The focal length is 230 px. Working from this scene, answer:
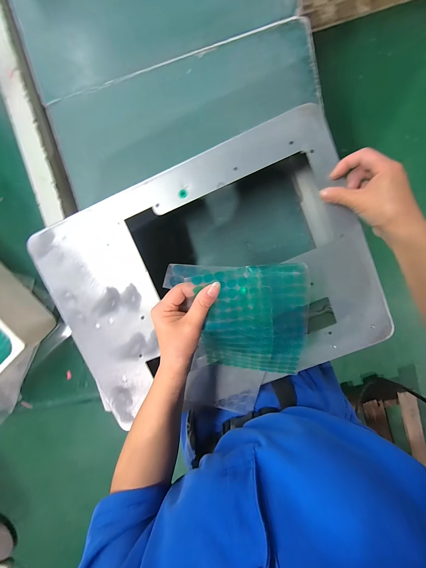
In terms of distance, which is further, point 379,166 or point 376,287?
point 376,287

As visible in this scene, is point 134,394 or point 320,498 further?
point 134,394

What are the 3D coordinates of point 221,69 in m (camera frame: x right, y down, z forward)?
(0.016, -0.391, 0.417)

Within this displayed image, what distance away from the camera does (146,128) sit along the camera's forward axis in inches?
17.24

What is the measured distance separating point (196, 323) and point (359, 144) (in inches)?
56.04

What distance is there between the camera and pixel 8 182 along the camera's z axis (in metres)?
0.458

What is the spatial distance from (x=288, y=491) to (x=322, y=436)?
2.39 inches

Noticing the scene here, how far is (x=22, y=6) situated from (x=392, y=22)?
4.310 feet

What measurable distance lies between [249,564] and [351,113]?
1.590 m

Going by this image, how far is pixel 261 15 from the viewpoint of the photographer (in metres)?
0.416

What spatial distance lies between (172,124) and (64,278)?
0.345m

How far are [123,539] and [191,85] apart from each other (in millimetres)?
653

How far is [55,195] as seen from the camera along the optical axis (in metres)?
0.454

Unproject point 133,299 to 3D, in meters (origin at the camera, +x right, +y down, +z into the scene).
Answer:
(-0.121, 0.024, 0.348)

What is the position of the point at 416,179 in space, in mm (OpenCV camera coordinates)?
(999, -513, 1127)

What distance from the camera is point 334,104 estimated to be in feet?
3.834

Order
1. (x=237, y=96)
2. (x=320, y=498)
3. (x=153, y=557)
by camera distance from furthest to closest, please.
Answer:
(x=237, y=96) > (x=153, y=557) > (x=320, y=498)

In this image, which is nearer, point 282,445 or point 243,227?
point 282,445

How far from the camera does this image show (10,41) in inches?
16.82

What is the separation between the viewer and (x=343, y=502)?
167 mm

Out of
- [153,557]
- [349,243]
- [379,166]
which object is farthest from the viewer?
[349,243]

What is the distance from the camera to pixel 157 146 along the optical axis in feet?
1.470

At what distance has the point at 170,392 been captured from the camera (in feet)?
0.869
